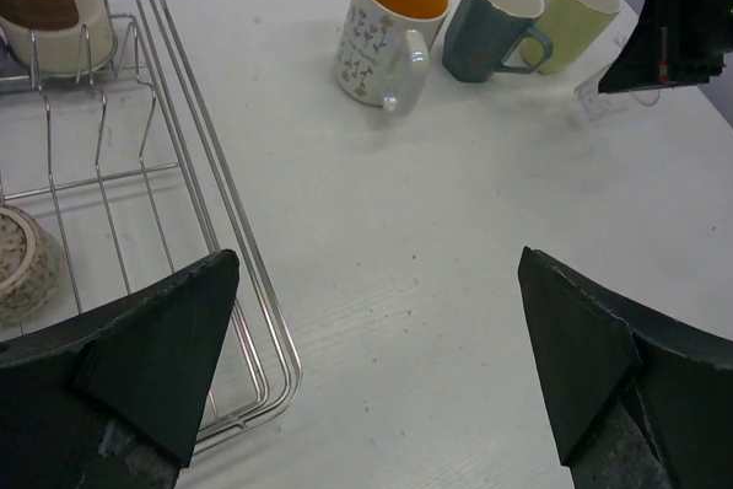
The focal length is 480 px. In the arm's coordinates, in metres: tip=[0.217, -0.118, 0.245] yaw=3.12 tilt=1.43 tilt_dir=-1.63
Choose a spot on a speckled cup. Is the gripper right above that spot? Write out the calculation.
Speckled cup: pixel (31, 254)
Spot straight below the gripper: (286, 414)
Gap right in the image ≈ -0.162 m
Gap up in the image ≈ 0.065 m
Image right, in the arm's axes = (cos(yaw), sin(yaw)) = (cos(3.12), sin(3.12)) = (-1.000, 0.022)
Image up, in the arm's axes = (-sin(yaw), cos(yaw)) = (-0.022, -1.000)
Move = gap right · image right + gap up · image up = -0.162 · (-1.000, 0.022) + 0.065 · (-0.022, -1.000) = (0.161, -0.069) m
Target = tip + move = (0.217, -0.118) + (0.161, -0.069) = (0.378, -0.187) m
Distance to move = √(0.161² + (-0.069)²) = 0.175 m
Lined up (within 0.02 m)? 0.175 ≥ 0.02, so no
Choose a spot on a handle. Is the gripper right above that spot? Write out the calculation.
Handle: pixel (408, 70)
Spot straight below the gripper: (286, 414)
Gap right in the image ≈ 0.058 m
Gap up in the image ≈ 0.263 m
Image right, in the arm's axes = (cos(yaw), sin(yaw)) = (cos(3.12), sin(3.12)) = (-1.000, 0.022)
Image up, in the arm's axes = (-sin(yaw), cos(yaw)) = (-0.022, -1.000)
Move = gap right · image right + gap up · image up = 0.058 · (-1.000, 0.022) + 0.263 · (-0.022, -1.000) = (-0.064, -0.262) m
Target = tip + move = (0.217, -0.118) + (-0.064, -0.262) = (0.153, -0.380) m
Distance to move = √((-0.064)² + (-0.262)²) = 0.270 m
Lined up (within 0.02 m)? 0.270 ≥ 0.02, so no
